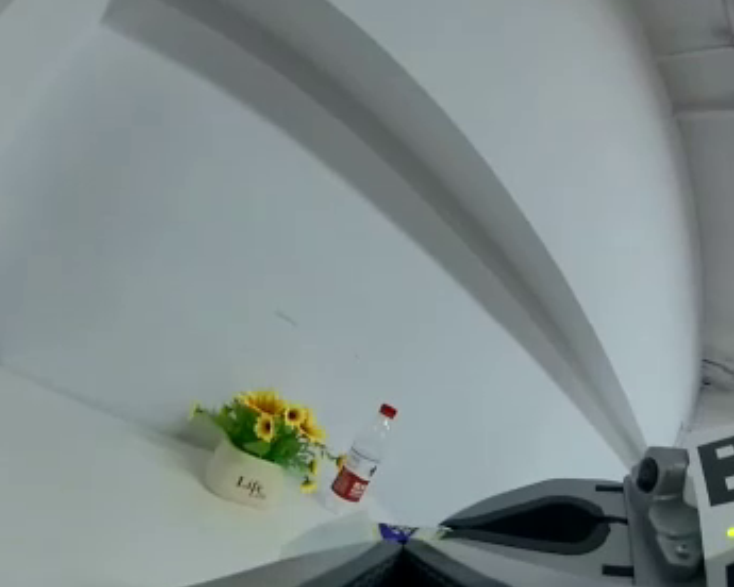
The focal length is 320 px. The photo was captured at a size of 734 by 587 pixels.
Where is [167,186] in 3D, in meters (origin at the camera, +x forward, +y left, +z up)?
(0.493, 0.315, 0.184)

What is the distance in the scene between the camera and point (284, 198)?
1.907ft

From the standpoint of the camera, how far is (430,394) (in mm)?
761

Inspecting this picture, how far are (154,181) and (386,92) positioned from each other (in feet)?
1.353

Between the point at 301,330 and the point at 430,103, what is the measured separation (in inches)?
18.26

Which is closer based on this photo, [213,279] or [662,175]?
[213,279]

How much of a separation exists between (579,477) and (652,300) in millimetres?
1012

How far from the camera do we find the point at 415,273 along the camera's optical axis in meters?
0.719

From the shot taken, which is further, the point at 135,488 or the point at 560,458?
the point at 560,458

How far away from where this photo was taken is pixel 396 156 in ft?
2.240

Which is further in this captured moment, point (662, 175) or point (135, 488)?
point (662, 175)

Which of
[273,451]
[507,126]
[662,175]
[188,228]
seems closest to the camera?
[273,451]

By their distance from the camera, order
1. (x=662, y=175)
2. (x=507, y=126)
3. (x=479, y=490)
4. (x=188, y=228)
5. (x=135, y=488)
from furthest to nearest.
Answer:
(x=662, y=175) → (x=479, y=490) → (x=507, y=126) → (x=188, y=228) → (x=135, y=488)

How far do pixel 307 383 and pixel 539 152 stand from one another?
716mm

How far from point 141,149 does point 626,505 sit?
0.697 meters

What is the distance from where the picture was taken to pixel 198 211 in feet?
1.698

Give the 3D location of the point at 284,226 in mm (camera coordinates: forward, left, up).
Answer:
(584, 145, 121)

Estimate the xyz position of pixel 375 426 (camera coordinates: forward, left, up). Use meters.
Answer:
(0.538, -0.012, -0.235)

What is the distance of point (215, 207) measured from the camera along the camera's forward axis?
0.530 m

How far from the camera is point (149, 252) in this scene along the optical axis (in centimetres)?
48.4

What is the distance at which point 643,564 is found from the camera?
6.9cm

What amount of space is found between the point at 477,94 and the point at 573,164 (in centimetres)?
36.8

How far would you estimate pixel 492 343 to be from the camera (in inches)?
33.82
